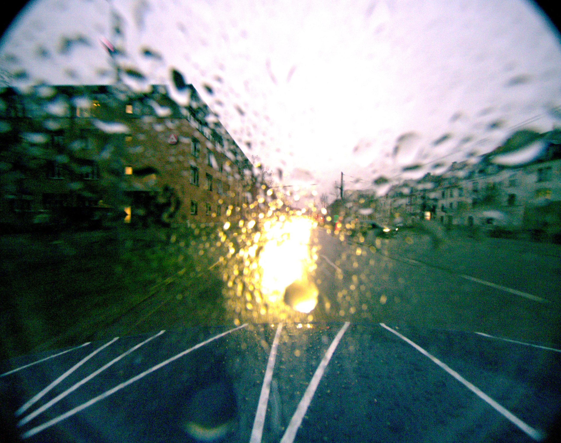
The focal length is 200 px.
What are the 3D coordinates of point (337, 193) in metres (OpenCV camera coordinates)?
(9.41, -5.09, 32.90)

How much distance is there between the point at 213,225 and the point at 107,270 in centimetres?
2294

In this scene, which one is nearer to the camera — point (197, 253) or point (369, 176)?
point (197, 253)

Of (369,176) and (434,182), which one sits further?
(434,182)

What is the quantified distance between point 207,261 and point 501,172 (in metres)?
54.5

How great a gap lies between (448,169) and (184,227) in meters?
69.2

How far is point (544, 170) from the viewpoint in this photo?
101ft

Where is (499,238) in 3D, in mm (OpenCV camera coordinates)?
(32983, 2262, 29837)

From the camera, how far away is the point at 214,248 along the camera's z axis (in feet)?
33.4

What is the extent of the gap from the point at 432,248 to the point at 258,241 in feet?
34.6

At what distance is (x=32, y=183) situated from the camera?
20701mm

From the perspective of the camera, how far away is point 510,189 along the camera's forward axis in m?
35.7

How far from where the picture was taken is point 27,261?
587 cm

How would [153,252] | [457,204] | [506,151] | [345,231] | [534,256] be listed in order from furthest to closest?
[457,204]
[506,151]
[345,231]
[534,256]
[153,252]

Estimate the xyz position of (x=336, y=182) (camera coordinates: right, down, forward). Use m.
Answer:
(9.21, -6.90, 33.12)

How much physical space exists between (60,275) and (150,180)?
60.1 ft

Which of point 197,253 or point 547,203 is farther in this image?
point 547,203

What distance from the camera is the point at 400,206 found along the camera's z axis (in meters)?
71.6

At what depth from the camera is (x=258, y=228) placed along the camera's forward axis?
88.9ft

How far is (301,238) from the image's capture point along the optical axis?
15.6 meters

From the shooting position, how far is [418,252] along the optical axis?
9883mm

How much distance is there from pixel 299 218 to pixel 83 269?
38.5m

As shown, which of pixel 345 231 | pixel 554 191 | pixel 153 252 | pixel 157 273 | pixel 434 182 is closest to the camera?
pixel 157 273
